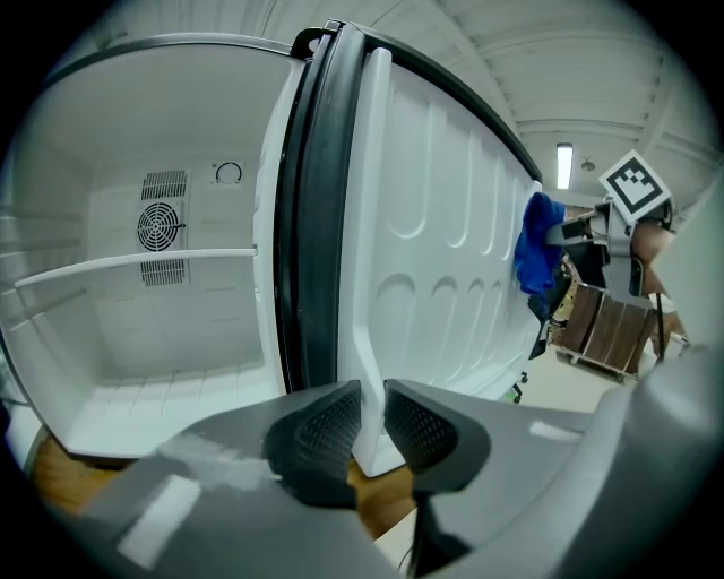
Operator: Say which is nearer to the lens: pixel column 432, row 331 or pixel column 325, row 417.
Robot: The nearer one is pixel column 325, row 417.
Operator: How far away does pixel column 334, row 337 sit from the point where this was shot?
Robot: It's about 0.122m away.
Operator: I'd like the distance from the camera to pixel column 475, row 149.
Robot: Its depth is about 0.136m.
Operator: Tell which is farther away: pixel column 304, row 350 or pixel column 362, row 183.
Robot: I think pixel column 304, row 350.
